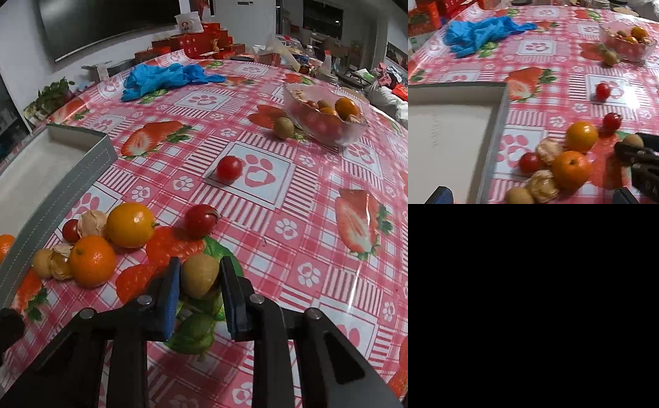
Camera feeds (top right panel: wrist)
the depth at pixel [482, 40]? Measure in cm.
Approximately 38.8 cm.
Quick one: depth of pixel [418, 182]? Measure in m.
Approximately 0.178 m.
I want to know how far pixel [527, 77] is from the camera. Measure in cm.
Approximately 31.0 cm.
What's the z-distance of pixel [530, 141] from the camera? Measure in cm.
Approximately 22.0 cm.
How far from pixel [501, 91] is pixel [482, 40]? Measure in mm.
Approximately 195 mm.
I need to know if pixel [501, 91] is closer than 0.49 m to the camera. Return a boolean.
True
